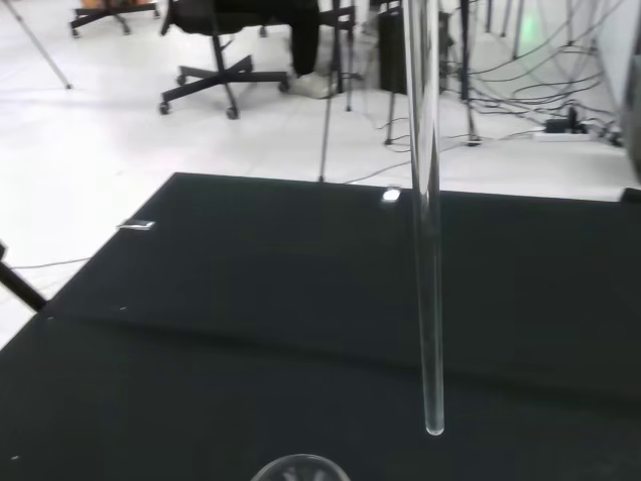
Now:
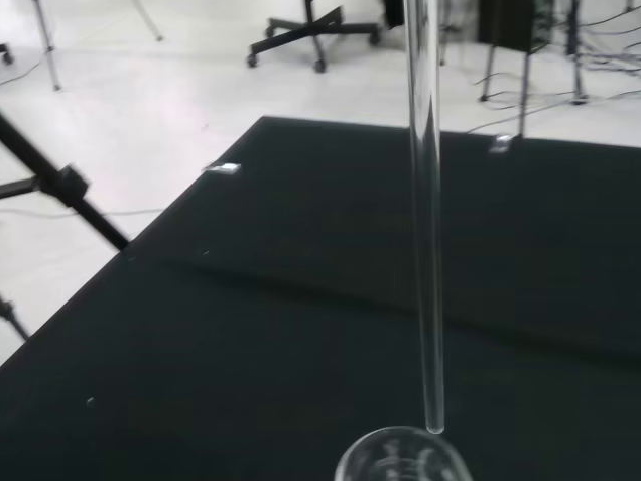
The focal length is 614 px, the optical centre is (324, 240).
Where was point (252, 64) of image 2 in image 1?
[164, 111]
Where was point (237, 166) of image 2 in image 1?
[150, 223]
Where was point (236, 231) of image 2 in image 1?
[151, 286]
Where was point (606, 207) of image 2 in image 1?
[478, 250]
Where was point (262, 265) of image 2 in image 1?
[177, 318]
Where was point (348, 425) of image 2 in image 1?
[258, 460]
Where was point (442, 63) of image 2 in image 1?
[349, 108]
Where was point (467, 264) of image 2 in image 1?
[362, 306]
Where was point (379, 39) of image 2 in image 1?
[289, 87]
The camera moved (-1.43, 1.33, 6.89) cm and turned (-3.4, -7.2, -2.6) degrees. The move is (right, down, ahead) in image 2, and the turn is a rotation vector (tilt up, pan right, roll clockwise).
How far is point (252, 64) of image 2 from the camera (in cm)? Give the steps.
Match in image 1: (164, 111)
Lens distortion: small
Corrected for the turn = (164, 111) rotated by (3.4, 7.2, 2.6) degrees = (249, 71)
Parallax in y = 71 - 64 = 7 px, too small to triangulate
Depth by eye ≈ 285.9 cm
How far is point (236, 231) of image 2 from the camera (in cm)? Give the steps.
Match in image 1: (151, 286)
Lens distortion: small
Corrected for the turn = (151, 286) rotated by (3.4, 7.2, 2.6) degrees = (231, 243)
Parallax in y = 243 - 231 = 12 px
Pixels from centre = 243 - 240 = 3 px
Depth = (focal length × move down - pixels from centre × move ahead) / parallax = (614 × 1.33 - 3 × 6.89) / 12 = (816.62 - 20.67) / 12 = 795.95 / 12 = 66.3 cm
